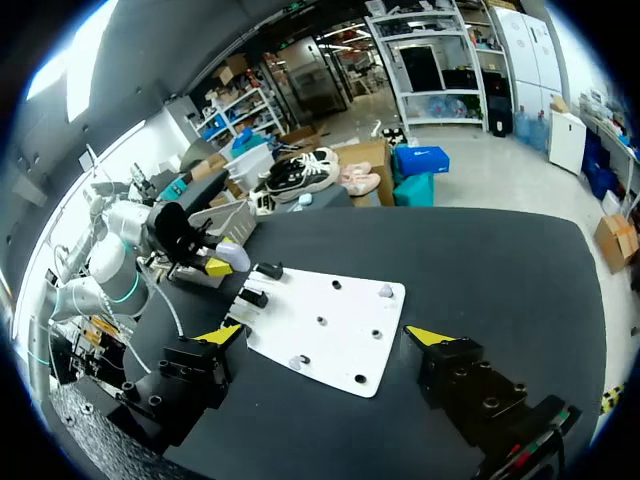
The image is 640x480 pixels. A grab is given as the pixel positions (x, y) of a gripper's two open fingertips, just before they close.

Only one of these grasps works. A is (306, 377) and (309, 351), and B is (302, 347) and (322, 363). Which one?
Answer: A

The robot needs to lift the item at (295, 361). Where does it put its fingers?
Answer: [[287, 363], [321, 362]]

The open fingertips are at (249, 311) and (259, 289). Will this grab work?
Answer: Yes

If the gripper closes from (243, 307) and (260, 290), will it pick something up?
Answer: Yes

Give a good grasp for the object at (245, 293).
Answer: [[242, 301], [277, 301]]

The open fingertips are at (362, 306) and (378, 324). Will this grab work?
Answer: No

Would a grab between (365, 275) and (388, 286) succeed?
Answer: No

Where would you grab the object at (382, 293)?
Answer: [[373, 287], [404, 311]]

